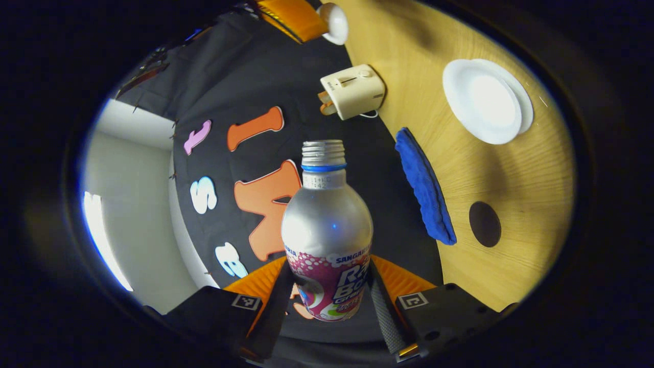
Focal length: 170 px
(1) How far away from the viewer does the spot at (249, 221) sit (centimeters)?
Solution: 62.5
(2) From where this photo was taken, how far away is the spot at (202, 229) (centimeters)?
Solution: 73.1
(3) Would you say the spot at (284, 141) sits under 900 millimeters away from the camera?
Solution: Yes.
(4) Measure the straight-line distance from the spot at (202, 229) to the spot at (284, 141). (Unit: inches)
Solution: 30.2
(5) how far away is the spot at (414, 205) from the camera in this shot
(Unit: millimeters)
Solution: 496
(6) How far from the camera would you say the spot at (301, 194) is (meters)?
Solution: 0.099
